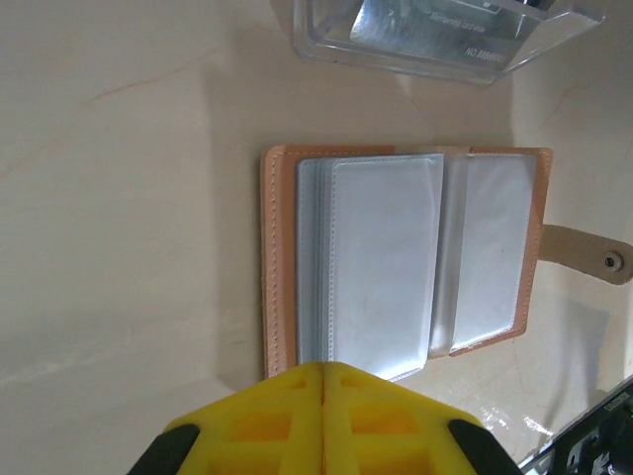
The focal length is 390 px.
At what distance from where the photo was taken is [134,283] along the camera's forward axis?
0.116 m

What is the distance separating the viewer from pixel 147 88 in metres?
0.107

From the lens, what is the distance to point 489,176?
0.179 m

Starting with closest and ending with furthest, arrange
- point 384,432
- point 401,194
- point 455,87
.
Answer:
point 384,432 < point 401,194 < point 455,87

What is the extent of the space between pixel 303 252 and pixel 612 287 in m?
0.308

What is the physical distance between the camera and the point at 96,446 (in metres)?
0.120

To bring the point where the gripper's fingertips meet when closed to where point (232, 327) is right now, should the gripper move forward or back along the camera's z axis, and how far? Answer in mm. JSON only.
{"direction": "forward", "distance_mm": 44}

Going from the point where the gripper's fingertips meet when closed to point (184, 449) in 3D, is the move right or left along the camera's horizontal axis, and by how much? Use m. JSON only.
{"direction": "left", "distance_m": 0.021}

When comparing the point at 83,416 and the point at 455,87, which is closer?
the point at 83,416

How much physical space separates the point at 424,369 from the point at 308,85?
0.500 ft

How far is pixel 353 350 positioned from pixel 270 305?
0.132 feet

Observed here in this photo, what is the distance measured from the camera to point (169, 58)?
109 mm

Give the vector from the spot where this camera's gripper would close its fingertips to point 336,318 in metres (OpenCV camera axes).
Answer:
(0.006, -0.005, 0.051)

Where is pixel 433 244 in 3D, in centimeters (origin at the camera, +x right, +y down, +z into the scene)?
(4.9, 0.3, 16.5)

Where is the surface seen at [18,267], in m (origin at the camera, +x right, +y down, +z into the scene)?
(-0.078, 0.008, 0.100)

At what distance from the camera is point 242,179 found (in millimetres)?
128

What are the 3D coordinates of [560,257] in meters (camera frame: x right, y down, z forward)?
(0.129, 0.011, 0.205)

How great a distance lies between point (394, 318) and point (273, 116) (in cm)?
9.2

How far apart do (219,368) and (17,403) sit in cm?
5.7

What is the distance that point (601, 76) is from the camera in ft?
0.775

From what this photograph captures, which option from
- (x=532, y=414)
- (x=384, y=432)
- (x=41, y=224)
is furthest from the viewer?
(x=532, y=414)

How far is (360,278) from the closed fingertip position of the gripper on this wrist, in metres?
0.058

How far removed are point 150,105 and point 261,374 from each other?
3.98 inches

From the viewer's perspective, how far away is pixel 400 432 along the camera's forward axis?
7.3 cm

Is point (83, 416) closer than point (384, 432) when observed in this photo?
No

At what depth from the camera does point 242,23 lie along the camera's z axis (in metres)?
0.117

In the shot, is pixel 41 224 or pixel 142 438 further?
pixel 142 438
